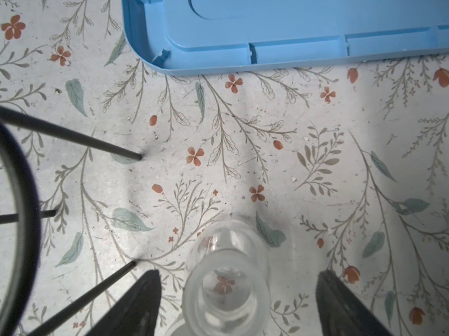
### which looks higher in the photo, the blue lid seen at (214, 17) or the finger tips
the blue lid seen at (214, 17)

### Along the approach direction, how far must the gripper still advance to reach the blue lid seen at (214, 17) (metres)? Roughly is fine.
0.15

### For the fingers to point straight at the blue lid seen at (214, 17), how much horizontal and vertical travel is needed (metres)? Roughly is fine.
0.02 to the left, 0.10 up

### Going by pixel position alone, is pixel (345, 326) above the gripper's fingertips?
no

